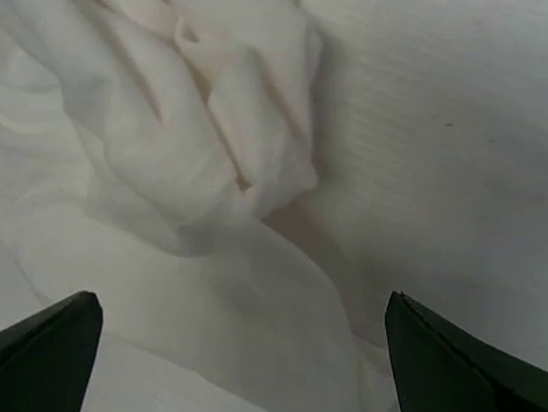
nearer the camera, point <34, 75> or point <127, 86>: point <127, 86>
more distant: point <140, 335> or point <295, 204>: point <140, 335>
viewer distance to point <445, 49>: 170 mm
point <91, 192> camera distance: 227 mm
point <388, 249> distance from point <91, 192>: 126 mm
